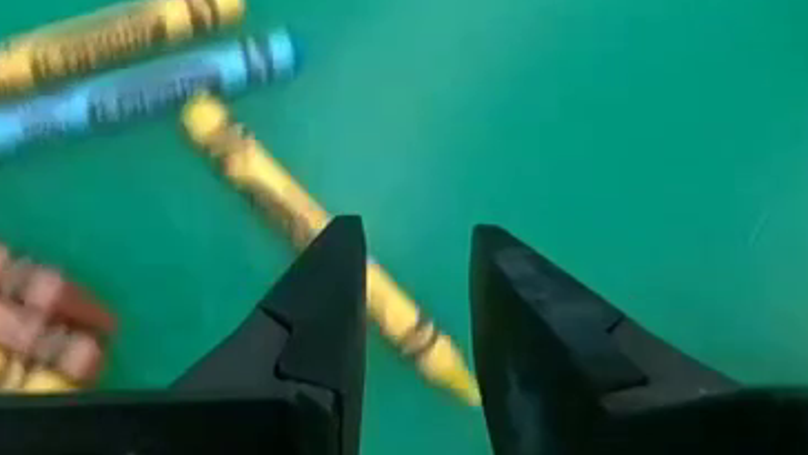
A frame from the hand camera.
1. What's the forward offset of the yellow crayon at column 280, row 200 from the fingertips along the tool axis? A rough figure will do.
6 cm
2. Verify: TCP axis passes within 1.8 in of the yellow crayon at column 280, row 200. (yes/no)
yes
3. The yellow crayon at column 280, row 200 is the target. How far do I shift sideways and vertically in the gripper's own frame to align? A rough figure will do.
left 3 cm, then down 2 cm
